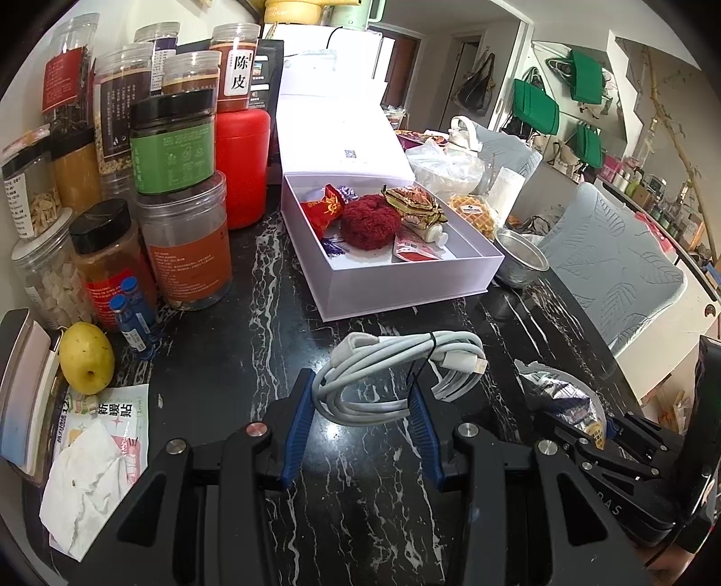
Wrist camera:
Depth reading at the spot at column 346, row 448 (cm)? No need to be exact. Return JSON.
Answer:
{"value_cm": 17}
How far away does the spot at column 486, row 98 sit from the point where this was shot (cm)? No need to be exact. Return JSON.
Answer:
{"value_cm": 160}
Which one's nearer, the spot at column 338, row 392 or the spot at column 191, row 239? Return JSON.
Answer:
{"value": "spot at column 338, row 392"}
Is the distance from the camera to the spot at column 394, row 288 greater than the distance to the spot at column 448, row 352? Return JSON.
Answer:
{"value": true}
